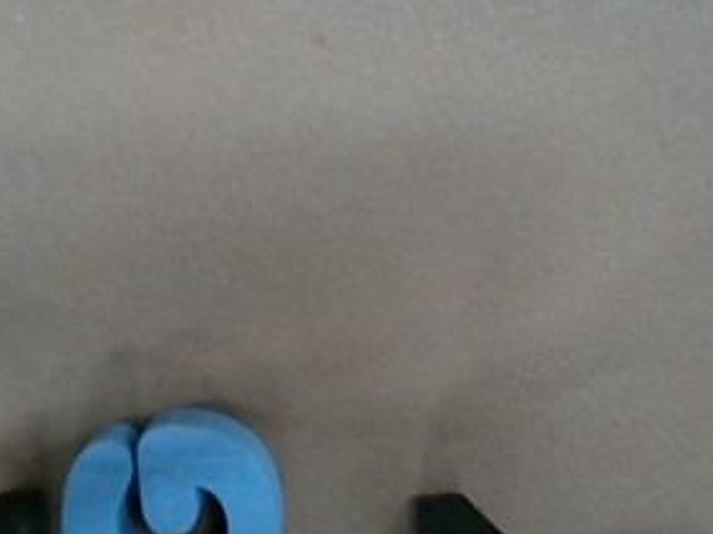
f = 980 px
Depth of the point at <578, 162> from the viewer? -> about 13.9 cm
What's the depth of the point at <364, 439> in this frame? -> about 14.7 cm
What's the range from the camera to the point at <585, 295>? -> about 14.3 cm
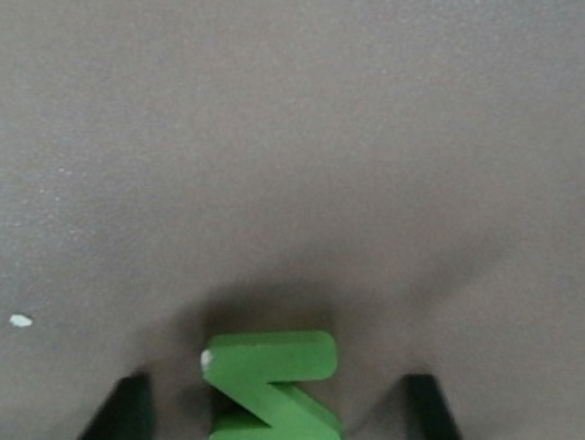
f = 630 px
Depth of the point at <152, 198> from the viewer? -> about 14.9 cm
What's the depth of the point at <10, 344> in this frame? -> about 16.1 cm
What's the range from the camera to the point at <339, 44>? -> about 13.8 cm
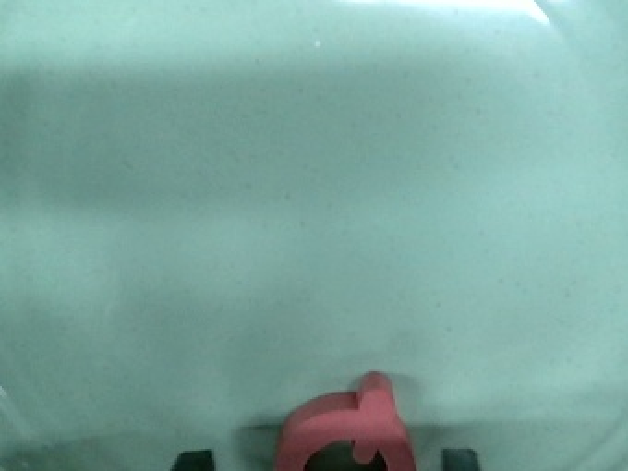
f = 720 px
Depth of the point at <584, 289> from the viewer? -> about 14.8 cm
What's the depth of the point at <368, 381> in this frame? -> about 15.5 cm
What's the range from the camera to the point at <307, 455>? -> about 15.4 cm
